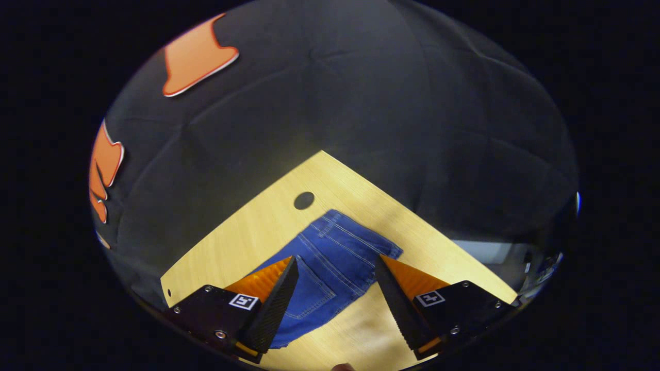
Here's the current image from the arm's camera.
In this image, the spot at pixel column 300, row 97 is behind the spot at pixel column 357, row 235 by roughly 54 millimeters.
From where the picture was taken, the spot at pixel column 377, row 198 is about 332 millimeters away.
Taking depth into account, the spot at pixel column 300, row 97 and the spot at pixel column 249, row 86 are 127 millimeters apart.
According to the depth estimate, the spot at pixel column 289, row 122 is 364 millimeters from the camera.
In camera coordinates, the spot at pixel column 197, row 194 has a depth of 321 millimeters.
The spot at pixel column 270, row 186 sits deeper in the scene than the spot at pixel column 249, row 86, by 241 millimeters.
